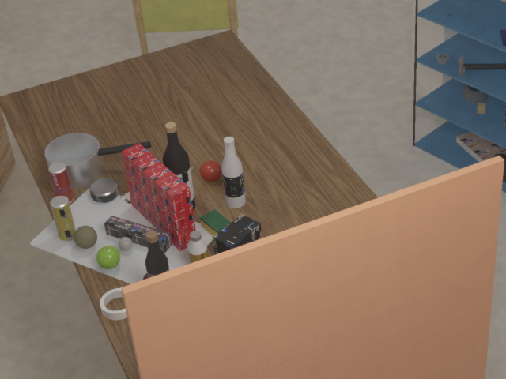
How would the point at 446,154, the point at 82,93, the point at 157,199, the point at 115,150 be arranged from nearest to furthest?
the point at 157,199, the point at 115,150, the point at 82,93, the point at 446,154

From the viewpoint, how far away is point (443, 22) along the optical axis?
13.857 ft

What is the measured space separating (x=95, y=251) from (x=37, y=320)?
3.501 ft

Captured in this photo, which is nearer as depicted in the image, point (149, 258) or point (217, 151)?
point (149, 258)

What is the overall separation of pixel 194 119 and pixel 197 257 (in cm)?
75.9

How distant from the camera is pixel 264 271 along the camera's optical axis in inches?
91.42

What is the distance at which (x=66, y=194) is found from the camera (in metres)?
3.23

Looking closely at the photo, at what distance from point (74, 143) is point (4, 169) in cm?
138.7

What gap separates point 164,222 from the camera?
10.027 ft

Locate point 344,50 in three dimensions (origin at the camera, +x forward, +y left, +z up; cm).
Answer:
(536.2, -45.5, 69.6)

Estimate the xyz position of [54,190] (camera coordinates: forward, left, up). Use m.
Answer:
(3.220, 0.593, -0.004)

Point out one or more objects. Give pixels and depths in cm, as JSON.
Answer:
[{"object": "ball", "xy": [85, 237], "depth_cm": 305.1}]

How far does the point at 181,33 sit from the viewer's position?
5.61m

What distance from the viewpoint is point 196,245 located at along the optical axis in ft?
9.57

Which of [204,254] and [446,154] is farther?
[446,154]

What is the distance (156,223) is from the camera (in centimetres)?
311.4

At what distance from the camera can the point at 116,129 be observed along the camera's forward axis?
3557 mm

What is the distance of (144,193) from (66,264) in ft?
4.22
